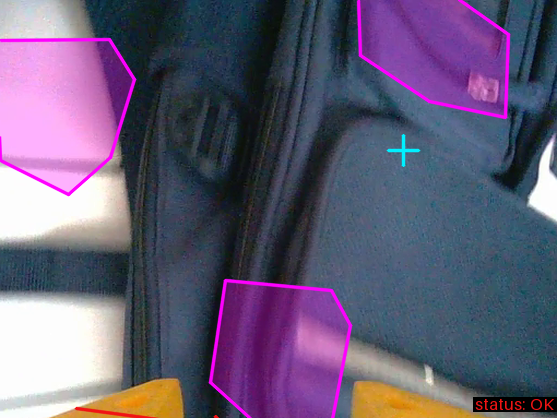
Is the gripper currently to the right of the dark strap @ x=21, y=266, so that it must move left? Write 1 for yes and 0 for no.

1

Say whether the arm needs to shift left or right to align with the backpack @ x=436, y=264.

For the backpack @ x=436, y=264, it's right.

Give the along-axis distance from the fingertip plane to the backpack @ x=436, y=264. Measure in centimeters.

10.8 centimetres ahead.

